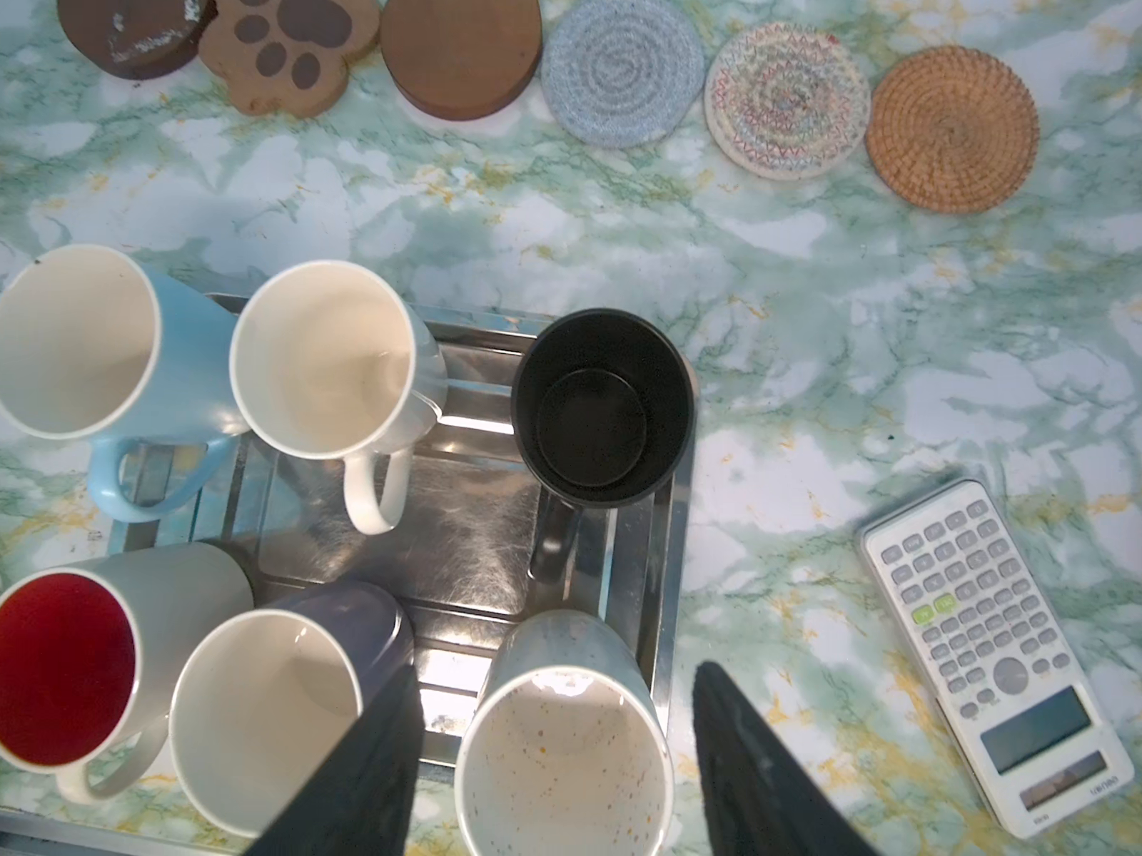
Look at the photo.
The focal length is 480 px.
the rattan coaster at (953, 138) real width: 0.107m
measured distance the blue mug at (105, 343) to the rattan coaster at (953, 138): 0.527m
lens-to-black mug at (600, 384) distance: 0.304m
